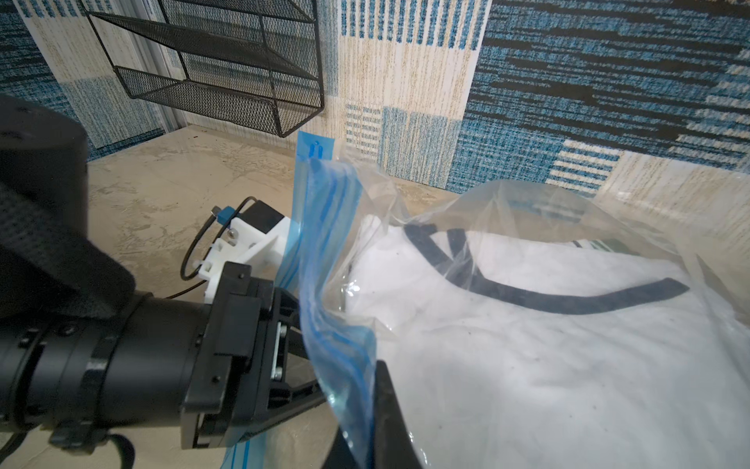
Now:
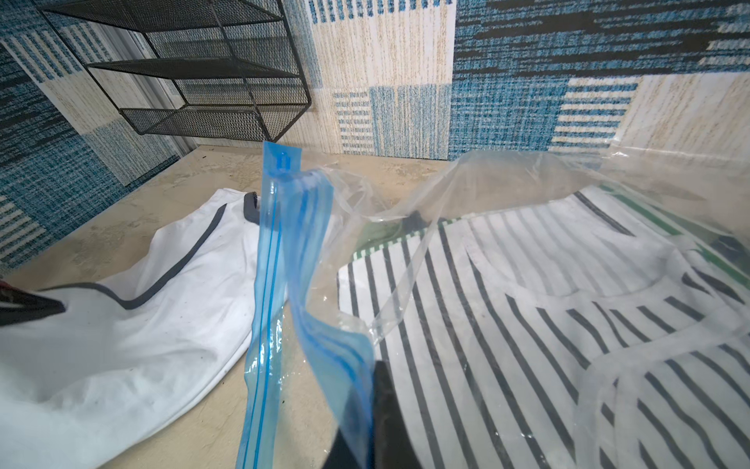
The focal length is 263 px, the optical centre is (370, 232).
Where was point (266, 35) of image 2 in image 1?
[290, 33]
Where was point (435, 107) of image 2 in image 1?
[442, 138]
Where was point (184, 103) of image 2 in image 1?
[185, 78]
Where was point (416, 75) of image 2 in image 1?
[430, 105]
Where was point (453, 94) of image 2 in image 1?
[462, 130]
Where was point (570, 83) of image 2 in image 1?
[564, 143]
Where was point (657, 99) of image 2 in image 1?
[633, 172]
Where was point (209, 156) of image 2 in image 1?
[201, 137]
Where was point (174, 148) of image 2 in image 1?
[160, 121]
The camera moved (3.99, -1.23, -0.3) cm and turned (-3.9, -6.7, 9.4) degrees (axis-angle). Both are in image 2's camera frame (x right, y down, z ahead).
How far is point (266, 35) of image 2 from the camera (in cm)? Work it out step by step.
Same point in image 1: (290, 33)
Lens distortion: small, but non-square pixels can throw off triangulation
Estimated depth ≈ 42.8 cm
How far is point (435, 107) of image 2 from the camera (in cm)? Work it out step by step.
Same point in image 1: (442, 138)
Lens distortion: small, but non-square pixels can throw off triangulation
Estimated depth ≈ 40.8 cm
